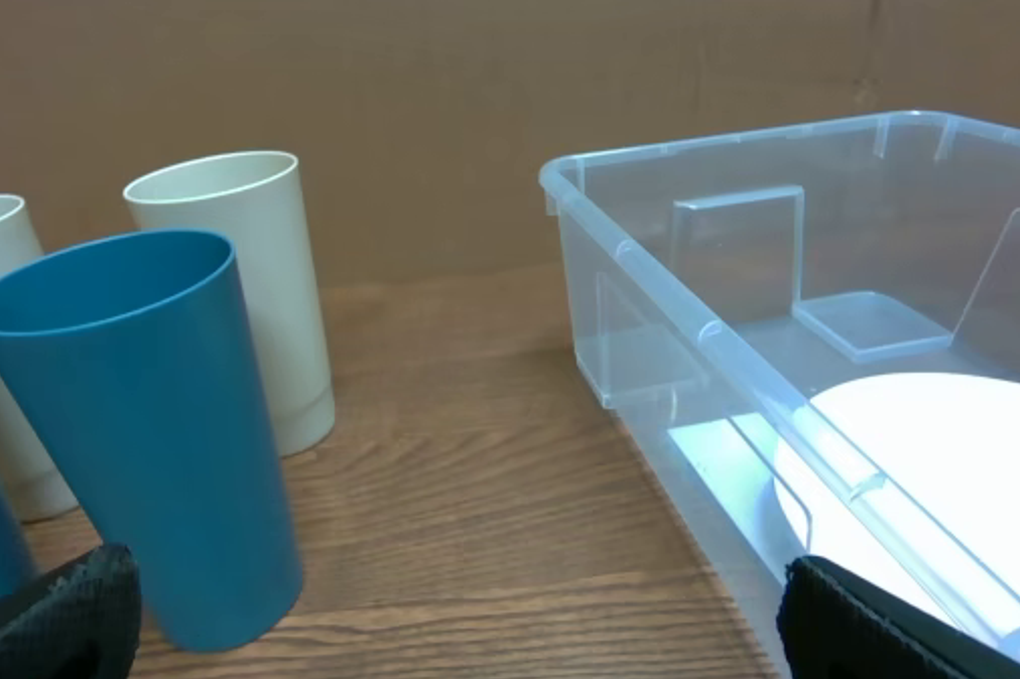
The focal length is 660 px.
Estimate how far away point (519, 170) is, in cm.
57.8
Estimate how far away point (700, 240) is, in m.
0.446
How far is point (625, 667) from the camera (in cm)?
25.8
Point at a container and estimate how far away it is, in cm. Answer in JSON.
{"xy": [837, 275], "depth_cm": 46.9}
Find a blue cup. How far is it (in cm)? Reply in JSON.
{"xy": [107, 325], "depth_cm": 19.9}
